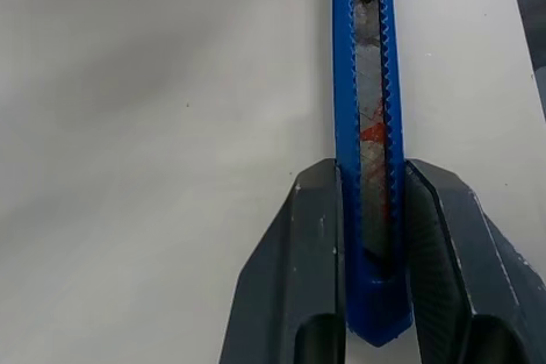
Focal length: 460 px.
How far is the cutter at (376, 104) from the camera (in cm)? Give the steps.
Actual size ≈ 1.5 cm
Opposite edges: (334, 107), (400, 103)
Apparent size = √((400 − 334)² + (107 − 103)²) = 66 px
Distance from the camera = focal length × actual size / apparent size = 460 × 1.5 / 66 = 10.5 cm
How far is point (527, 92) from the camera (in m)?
0.116
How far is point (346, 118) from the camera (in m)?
0.100
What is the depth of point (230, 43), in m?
0.111
